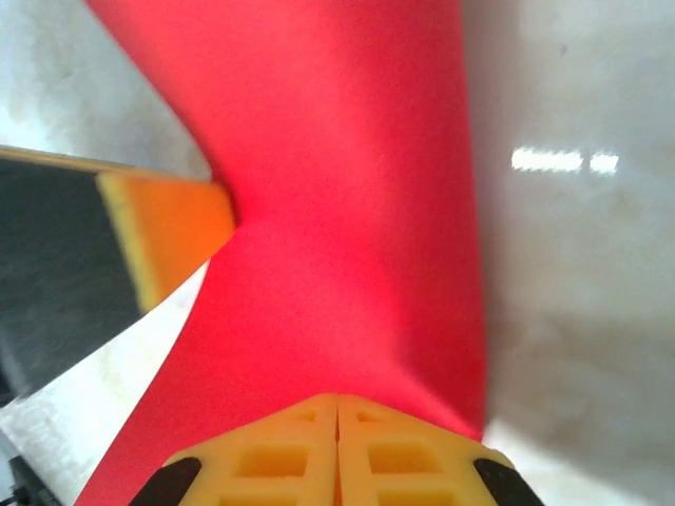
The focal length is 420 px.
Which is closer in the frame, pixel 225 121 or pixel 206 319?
pixel 225 121

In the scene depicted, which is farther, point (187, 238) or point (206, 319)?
point (206, 319)

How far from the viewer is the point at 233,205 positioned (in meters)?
0.125

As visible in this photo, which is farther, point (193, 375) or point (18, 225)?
point (193, 375)

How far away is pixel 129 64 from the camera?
14.3 centimetres

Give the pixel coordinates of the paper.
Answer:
(348, 232)

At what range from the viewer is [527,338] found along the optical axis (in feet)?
0.275

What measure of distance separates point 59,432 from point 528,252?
37.1 centimetres

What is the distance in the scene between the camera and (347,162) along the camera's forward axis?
97 mm

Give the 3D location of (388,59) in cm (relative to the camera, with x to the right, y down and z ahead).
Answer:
(1.0, -4.1, 8.5)

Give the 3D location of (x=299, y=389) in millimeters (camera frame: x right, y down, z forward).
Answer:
(-12, 41, 128)

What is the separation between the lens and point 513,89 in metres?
0.075

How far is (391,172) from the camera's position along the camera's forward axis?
9.1cm

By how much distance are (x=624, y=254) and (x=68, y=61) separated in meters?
0.203

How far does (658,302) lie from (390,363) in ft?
0.188

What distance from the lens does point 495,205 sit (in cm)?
8.1

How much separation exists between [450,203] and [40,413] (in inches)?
15.49

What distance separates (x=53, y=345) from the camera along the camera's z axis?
0.275 feet
